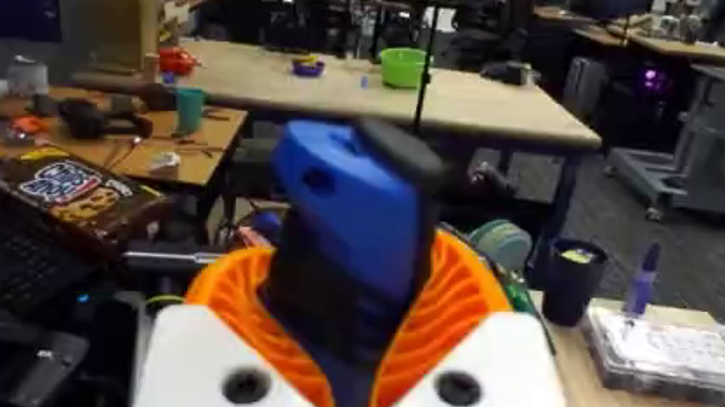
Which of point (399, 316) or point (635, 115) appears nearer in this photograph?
point (399, 316)

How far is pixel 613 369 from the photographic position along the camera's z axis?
2.552 ft

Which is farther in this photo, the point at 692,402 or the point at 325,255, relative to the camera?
the point at 692,402

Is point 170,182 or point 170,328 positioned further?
point 170,182

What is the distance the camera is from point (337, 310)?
0.168 meters

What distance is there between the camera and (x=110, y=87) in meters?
1.912

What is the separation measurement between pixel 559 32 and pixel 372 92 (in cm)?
287.7

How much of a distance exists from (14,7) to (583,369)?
1.560m

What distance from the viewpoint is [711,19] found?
14.286 feet

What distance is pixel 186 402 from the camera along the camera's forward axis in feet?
0.416

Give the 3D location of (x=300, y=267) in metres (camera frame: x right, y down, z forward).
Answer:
(-0.016, 0.017, 0.167)

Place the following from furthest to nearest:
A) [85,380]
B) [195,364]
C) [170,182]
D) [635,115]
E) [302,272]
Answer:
[635,115], [170,182], [85,380], [302,272], [195,364]

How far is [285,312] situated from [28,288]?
2.483 ft

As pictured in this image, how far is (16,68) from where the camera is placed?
1704mm

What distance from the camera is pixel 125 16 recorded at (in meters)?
1.972

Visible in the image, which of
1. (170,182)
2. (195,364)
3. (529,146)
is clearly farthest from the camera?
(529,146)

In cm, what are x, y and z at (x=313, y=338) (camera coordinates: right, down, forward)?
(-1.4, 3.7, 17.1)

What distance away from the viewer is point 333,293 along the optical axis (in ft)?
0.548

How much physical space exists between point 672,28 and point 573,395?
4191 millimetres

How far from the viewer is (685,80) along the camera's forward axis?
164.08 inches

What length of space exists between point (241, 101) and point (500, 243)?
1098 mm

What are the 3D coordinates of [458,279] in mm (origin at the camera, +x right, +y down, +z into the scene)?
(26, 21, 172)

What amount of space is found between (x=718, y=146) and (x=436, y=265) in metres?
3.935
